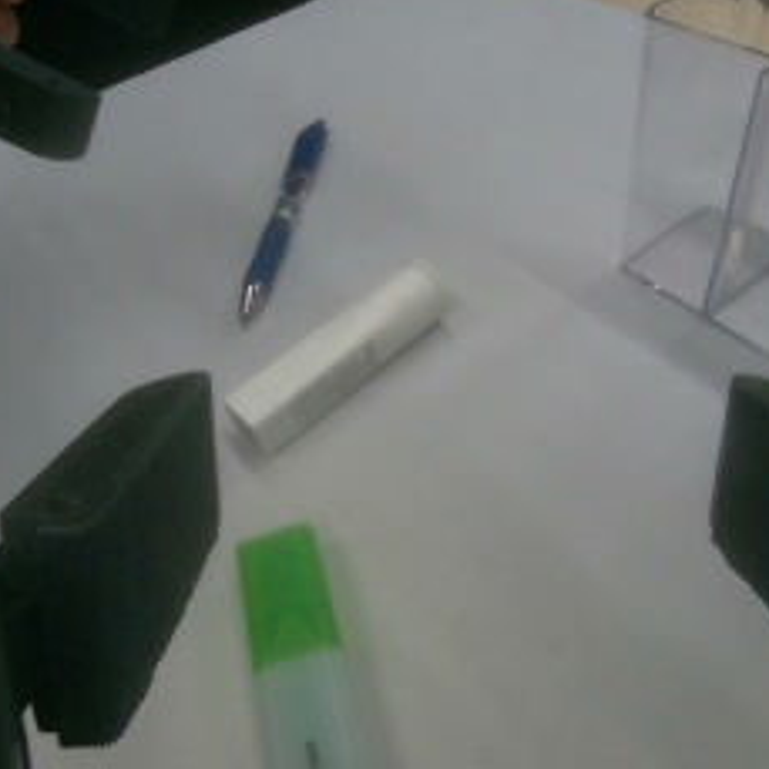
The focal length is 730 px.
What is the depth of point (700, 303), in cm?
26.7
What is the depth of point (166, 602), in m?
0.081
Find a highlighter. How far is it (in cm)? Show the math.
Pixel: (313, 723)
Edge pixels: (254, 669), (342, 644)
Size in the image = √((342 − 254)² + (669 − 644)²) = 91 px
Real size ≈ 2.3 cm
Depth = focal length × real size / size in the image = 730 × 2.3 / 91 = 18.5 cm
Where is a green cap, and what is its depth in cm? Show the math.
Pixel: (293, 626)
Edge pixels: (245, 605), (323, 587)
Size in the image = √((323 − 245)² + (605 − 587)²) = 80 px
Real size ≈ 2.2 cm
Depth = focal length × real size / size in the image = 730 × 2.2 / 80 = 20.1 cm
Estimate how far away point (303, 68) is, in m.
0.445
